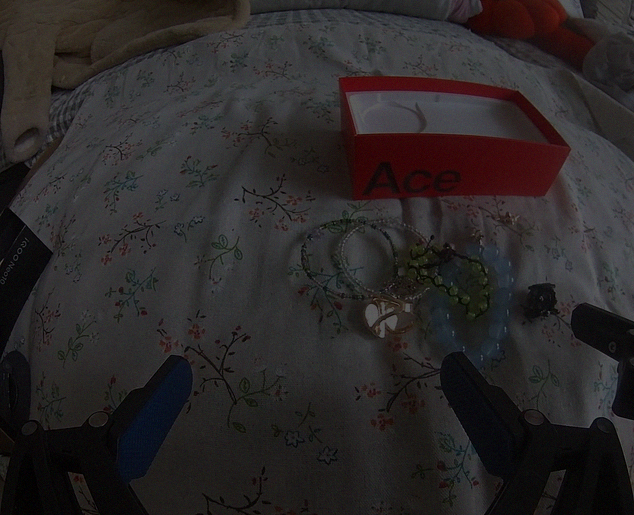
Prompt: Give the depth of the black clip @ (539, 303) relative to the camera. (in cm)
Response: 13.8 cm

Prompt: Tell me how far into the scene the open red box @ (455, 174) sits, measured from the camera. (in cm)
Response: 18.2 cm

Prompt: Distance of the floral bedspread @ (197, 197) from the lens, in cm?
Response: 20.7 cm

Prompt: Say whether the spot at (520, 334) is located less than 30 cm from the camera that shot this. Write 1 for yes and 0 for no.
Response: 1

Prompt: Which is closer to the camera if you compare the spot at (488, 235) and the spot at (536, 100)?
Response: the spot at (488, 235)

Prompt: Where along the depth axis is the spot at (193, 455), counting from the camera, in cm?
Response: 11.6 cm

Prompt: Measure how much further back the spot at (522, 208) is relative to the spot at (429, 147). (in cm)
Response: 2.8 cm

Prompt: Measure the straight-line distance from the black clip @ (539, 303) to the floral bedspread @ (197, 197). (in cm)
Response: 24.6 cm

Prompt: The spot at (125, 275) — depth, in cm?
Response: 17.3 cm

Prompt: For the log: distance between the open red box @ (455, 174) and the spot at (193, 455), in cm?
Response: 23.5 cm

